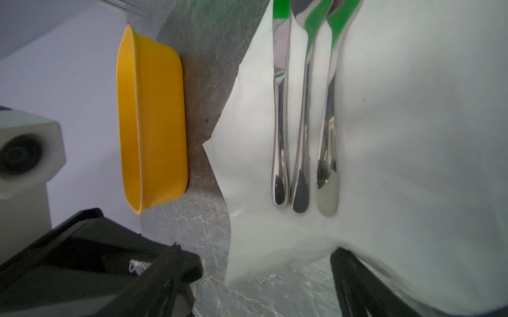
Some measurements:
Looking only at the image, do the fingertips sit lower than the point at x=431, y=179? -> Yes.
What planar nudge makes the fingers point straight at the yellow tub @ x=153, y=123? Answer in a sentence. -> In the wrist camera view, aligning the jaws with the yellow tub @ x=153, y=123 takes a move of 126mm to the left and 17mm up.
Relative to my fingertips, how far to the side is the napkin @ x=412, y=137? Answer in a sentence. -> Relative to the jaws, the side-to-side position of the napkin @ x=412, y=137 is 75mm to the right.
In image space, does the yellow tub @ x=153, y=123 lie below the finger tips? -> No.
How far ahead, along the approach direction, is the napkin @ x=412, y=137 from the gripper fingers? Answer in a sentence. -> The forward offset of the napkin @ x=412, y=137 from the gripper's fingertips along the gripper's pointing direction is 16mm.
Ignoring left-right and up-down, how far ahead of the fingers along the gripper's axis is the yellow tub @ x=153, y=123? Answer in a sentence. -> Depth-wise, along the approach, the yellow tub @ x=153, y=123 lies in front of the fingers by 155mm.
